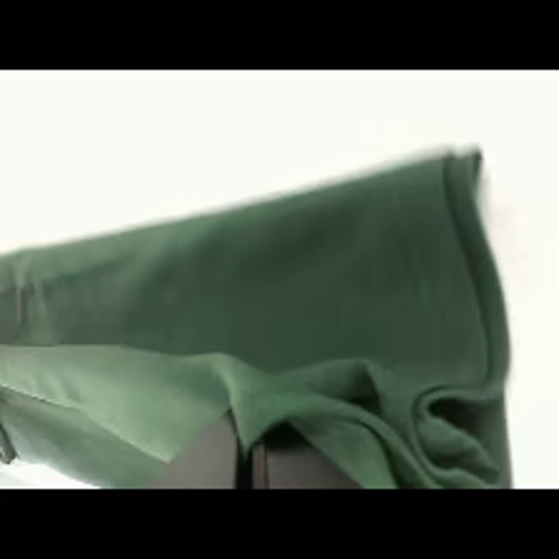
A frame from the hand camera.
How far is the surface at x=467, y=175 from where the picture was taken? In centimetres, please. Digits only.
18.5
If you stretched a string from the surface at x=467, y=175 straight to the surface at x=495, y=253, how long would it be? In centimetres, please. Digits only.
2.7
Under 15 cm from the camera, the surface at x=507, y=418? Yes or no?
no
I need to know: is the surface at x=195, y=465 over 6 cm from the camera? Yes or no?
yes
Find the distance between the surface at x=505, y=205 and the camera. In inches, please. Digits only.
7.1
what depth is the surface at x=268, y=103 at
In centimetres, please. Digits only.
24.0
